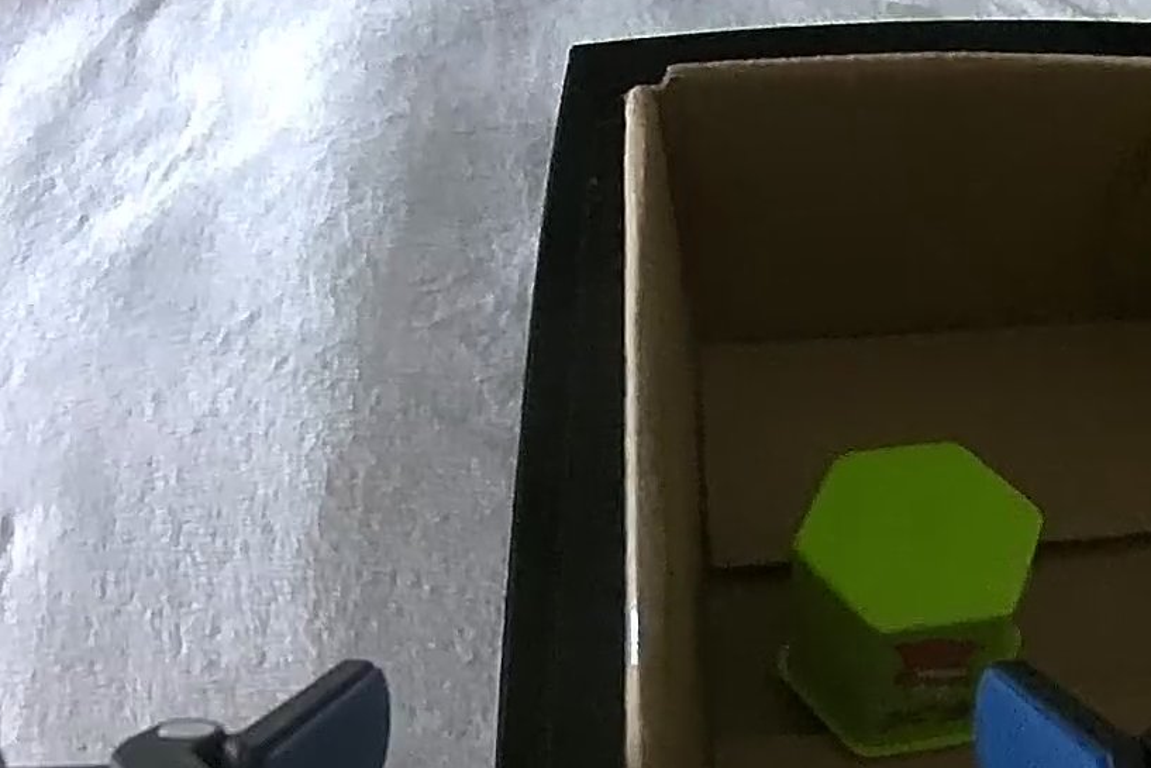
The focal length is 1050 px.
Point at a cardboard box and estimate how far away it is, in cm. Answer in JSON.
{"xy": [1117, 276], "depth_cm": 26.5}
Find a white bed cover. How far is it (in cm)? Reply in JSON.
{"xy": [52, 334], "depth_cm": 34.0}
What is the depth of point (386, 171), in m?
0.354
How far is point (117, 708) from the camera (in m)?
0.257
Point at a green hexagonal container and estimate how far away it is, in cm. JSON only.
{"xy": [913, 551], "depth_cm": 20.2}
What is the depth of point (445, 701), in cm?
25.1
